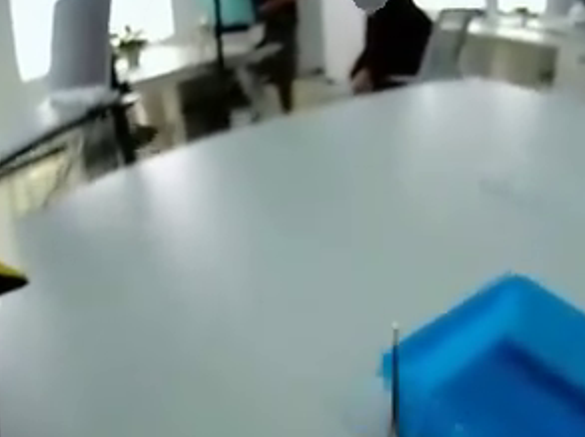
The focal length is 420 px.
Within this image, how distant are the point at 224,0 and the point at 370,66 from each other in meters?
0.703

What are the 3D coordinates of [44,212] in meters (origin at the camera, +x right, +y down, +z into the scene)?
(-0.410, -0.016, 0.610)

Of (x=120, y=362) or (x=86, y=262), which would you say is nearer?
(x=120, y=362)

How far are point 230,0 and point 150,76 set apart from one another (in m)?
0.556

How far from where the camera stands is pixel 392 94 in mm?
910

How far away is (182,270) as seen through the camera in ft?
1.352

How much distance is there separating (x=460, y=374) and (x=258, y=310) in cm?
17.0

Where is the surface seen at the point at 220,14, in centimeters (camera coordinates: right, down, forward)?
(-34.4, -86.2, 165.4)

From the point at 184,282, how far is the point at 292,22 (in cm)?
235.6

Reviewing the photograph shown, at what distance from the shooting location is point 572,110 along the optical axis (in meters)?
0.758

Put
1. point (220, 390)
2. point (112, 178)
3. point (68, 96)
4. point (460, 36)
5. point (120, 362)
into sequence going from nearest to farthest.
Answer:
point (220, 390), point (120, 362), point (112, 178), point (68, 96), point (460, 36)

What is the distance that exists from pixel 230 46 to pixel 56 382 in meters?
2.135

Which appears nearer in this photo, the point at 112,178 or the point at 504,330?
the point at 504,330

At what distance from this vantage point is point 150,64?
2.325 meters

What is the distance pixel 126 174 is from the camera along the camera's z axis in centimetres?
68.3

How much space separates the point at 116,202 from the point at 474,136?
566 millimetres

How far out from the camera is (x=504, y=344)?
0.264 m

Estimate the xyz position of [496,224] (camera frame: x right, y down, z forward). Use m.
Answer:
(0.212, 0.005, 0.407)

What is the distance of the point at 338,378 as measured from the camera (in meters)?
0.273

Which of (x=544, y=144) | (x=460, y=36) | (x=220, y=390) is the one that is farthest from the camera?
(x=460, y=36)

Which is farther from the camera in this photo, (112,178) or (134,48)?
(134,48)

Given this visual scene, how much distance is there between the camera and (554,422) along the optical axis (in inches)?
7.98

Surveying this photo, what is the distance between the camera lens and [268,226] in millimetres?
462
